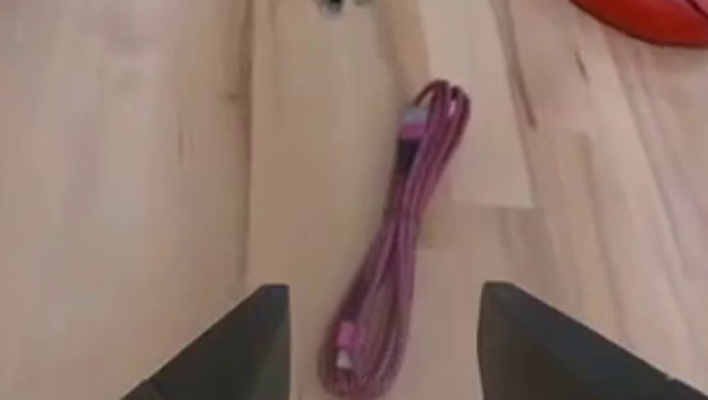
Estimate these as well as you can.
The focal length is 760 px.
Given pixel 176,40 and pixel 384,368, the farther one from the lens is pixel 176,40.
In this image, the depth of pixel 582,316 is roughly 0.333 m.
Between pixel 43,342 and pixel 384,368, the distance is 0.126 m.
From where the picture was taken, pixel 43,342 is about 0.270 m away.
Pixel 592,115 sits 0.409 m from the camera.
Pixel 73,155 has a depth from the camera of 0.318 m.
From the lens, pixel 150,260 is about 0.299 m away.
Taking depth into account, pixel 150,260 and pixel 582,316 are 0.185 m apart.
